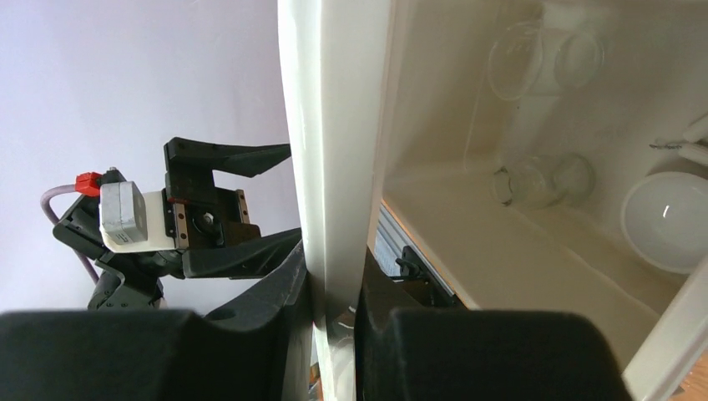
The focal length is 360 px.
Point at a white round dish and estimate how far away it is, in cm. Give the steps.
Position in the image: (668, 221)
Endpoints: (664, 172), (664, 270)
Apparent size = 270 - 172 = 98 px
Physical size ≈ 6.9 cm
Distance from the camera = focal length × physical size / apparent size = 360 × 6.9 / 98 = 25.3 cm
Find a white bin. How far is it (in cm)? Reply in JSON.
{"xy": [518, 276], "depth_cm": 28.4}
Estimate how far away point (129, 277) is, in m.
0.382
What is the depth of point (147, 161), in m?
0.655
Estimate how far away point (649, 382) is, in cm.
15.3
